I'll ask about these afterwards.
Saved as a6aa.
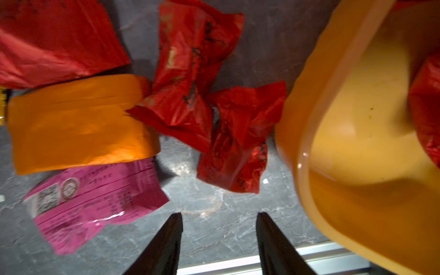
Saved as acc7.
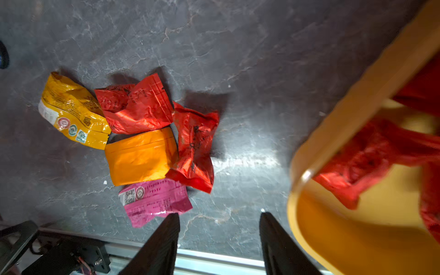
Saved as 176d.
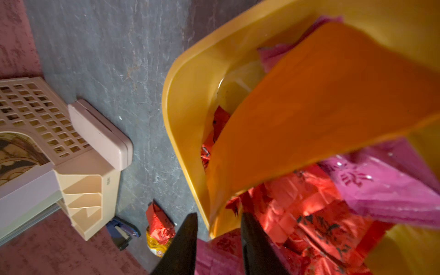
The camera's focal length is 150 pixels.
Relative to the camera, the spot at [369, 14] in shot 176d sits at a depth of 0.097m.
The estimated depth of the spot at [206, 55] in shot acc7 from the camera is 0.165m.
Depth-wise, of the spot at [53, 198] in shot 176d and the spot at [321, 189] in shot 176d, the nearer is the spot at [321, 189] in shot 176d.
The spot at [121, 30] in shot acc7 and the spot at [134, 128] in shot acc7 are 0.110m apart.
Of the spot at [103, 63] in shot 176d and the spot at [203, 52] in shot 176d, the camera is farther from the spot at [103, 63] in shot 176d.
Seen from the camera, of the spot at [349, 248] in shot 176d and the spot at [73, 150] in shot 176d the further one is the spot at [73, 150] in shot 176d.
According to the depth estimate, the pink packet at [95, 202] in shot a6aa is 0.107m from the camera.
